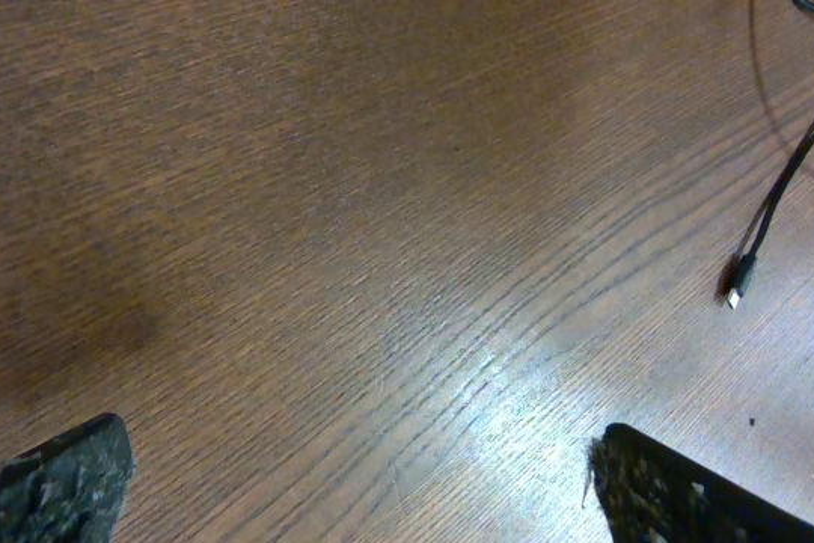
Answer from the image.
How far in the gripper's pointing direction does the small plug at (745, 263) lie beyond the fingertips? 5.8 inches
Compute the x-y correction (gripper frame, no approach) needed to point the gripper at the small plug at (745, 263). right: 7.2 inches, then down: 1.1 inches
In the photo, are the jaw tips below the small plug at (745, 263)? yes
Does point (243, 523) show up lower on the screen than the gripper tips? yes
